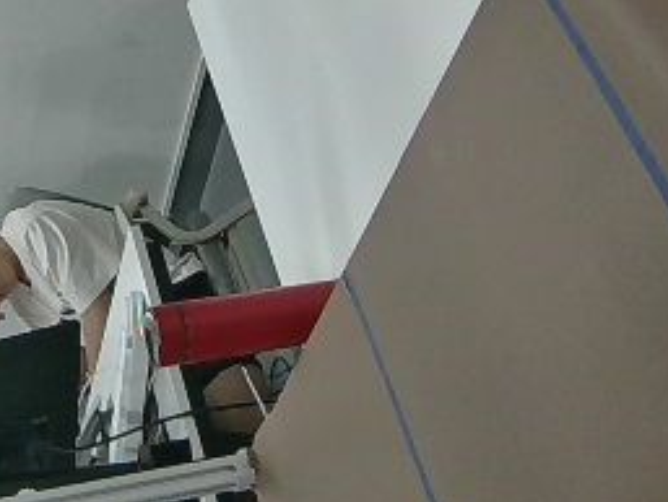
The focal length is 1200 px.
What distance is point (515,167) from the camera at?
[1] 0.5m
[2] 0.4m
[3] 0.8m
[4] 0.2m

3

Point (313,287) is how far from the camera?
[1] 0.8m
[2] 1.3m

2

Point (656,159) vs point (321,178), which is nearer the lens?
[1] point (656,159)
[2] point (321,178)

1

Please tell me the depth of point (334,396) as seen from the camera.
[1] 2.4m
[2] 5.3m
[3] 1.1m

3

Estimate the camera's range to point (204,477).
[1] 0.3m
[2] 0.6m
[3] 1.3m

3

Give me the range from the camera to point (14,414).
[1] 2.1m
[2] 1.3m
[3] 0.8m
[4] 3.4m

1

